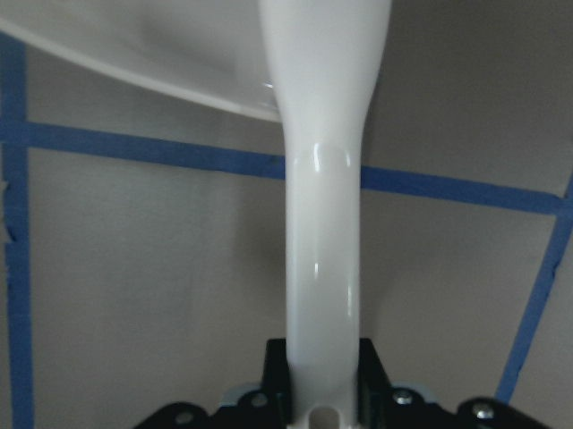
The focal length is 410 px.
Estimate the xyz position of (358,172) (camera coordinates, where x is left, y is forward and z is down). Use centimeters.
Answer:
(-2.2, 13.4, -1.3)

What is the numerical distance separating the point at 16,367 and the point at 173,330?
0.08 metres

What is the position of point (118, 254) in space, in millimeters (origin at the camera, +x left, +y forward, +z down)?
(75, 180, 19)

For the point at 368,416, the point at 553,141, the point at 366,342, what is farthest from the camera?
the point at 553,141

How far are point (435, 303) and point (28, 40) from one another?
20.6cm

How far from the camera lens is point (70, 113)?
16.2cm

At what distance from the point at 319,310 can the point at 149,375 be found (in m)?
0.11

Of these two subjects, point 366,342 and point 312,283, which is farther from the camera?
point 366,342

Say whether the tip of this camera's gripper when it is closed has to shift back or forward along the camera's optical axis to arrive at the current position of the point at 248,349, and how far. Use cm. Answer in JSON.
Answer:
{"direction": "forward", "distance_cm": 3.7}

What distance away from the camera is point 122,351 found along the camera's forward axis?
0.19 m

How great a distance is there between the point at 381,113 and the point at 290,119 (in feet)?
0.18

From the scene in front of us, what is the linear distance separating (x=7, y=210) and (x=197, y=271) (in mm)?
82

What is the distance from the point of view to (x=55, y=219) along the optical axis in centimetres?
17.3

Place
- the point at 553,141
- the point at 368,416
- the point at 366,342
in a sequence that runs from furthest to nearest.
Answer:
the point at 553,141
the point at 366,342
the point at 368,416

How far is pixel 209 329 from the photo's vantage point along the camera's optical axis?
19.1cm

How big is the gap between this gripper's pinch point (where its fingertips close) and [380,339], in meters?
0.05

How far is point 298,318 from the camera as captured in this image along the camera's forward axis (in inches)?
5.12

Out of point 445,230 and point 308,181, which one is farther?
point 445,230

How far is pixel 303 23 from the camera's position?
0.12 metres

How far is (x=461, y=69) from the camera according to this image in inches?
6.69

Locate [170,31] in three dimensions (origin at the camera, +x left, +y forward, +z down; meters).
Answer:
(0.047, 0.159, -0.069)

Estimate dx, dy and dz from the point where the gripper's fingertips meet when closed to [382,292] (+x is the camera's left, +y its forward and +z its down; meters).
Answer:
(-0.032, 0.036, -0.022)

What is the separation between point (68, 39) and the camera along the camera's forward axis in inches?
6.26

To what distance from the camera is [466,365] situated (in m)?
0.21

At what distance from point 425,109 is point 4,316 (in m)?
0.21

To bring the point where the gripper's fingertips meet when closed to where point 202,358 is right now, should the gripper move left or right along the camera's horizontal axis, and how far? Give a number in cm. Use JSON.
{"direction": "left", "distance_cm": 5.3}

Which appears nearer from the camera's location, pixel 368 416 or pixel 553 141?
pixel 368 416
